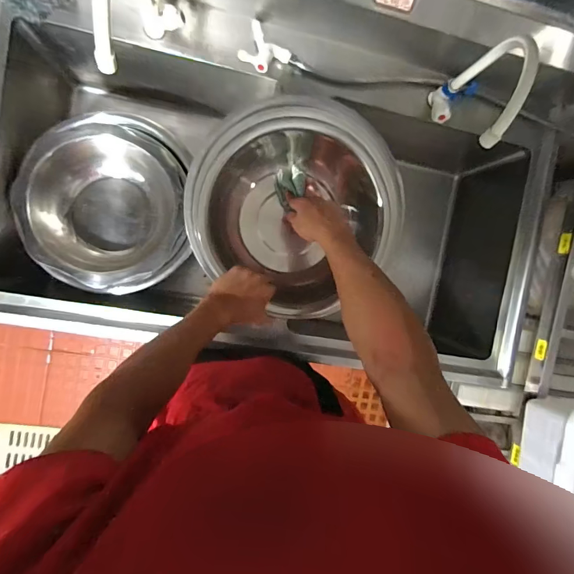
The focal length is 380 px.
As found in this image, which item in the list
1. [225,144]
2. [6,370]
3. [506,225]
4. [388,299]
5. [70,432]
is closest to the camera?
[70,432]

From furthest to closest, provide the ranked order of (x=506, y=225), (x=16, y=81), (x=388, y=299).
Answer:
(x=506, y=225) > (x=16, y=81) > (x=388, y=299)

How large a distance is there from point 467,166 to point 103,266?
0.965 meters

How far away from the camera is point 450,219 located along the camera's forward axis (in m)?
1.116

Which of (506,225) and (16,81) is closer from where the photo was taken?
(16,81)

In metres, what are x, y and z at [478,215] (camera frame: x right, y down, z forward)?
(0.518, -0.195, 1.021)

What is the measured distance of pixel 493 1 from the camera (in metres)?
0.644

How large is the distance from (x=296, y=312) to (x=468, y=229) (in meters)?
0.646

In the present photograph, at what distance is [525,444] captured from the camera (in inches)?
31.97

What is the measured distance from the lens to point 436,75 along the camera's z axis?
2.625ft

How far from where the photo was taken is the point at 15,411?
1475mm

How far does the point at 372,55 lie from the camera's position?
81.3 centimetres

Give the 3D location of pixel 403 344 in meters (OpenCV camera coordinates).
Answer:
(0.130, 0.064, 0.418)

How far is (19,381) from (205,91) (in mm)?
1301

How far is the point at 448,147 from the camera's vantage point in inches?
42.14

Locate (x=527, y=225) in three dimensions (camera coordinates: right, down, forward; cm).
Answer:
(54.8, -14.2, 86.0)

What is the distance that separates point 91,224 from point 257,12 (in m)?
0.568

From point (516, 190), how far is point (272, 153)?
598 mm

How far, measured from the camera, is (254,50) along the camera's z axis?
0.734m

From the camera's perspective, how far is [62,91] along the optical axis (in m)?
0.912

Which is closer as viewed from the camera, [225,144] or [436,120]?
[225,144]

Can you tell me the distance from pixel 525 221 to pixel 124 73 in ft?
3.352

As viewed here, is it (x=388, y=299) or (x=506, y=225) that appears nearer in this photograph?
(x=388, y=299)
